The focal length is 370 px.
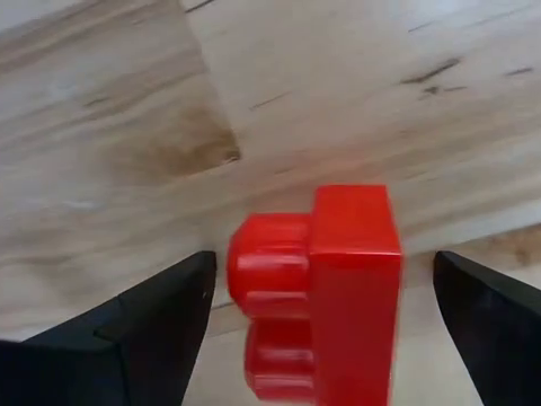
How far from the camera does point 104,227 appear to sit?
111 mm

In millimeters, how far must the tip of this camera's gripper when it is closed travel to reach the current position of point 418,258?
30

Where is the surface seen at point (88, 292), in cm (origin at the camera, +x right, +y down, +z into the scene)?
(-6.0, 2.9, 12.3)

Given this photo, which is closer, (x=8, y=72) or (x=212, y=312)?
(x=8, y=72)

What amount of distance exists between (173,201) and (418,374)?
0.114 meters

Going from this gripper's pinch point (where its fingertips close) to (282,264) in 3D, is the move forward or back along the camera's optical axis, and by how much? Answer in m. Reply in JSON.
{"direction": "back", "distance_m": 0.028}

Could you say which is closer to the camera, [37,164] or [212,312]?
[37,164]

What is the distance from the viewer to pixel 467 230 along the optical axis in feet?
0.351

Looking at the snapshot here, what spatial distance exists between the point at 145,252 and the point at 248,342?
0.042 m

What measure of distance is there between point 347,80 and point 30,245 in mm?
104

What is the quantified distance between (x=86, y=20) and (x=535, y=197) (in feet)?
0.415

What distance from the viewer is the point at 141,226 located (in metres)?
0.110

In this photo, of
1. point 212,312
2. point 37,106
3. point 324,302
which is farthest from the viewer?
point 212,312

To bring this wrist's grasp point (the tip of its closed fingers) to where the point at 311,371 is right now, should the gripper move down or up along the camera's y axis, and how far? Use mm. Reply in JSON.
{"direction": "down", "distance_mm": 23}

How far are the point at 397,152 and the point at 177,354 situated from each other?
0.074 metres

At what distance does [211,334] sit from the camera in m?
0.131

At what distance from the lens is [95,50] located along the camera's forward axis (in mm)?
88

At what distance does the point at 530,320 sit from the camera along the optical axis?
0.215 ft

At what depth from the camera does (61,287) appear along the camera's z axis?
4.82 inches

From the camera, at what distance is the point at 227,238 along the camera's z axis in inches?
4.37

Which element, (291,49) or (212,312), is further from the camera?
(212,312)

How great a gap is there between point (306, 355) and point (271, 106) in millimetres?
64

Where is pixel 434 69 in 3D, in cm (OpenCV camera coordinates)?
(4.0, -3.2, 8.6)

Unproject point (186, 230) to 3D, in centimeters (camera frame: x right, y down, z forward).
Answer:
(-2.5, 0.8, 11.0)

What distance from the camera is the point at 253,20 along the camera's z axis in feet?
0.272

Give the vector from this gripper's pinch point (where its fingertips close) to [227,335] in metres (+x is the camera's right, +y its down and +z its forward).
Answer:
(-0.033, 0.027, 0.022)

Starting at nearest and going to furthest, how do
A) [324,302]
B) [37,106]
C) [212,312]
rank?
[324,302]
[37,106]
[212,312]
